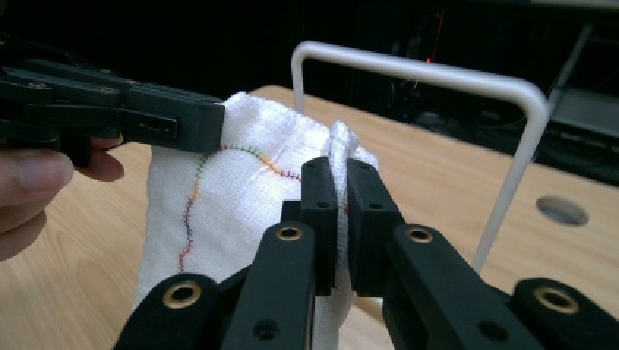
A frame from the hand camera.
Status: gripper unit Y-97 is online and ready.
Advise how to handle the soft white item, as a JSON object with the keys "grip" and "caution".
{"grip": "pinch a fold or edge firmly between the jaws", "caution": "avoid pulling hard, so the stitching isn't strained"}

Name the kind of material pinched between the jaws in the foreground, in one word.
Cloth

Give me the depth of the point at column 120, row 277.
29.5 centimetres

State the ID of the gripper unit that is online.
The gripper unit that is online is Y-97.

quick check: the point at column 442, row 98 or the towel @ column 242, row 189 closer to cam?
the towel @ column 242, row 189

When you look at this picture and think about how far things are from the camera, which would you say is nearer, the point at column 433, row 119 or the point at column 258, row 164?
the point at column 258, row 164

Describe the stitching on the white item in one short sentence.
A curving line of multicoloured stitches runs across it, with red, green and yellow-orange parts.

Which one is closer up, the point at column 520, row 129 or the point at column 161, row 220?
the point at column 161, row 220

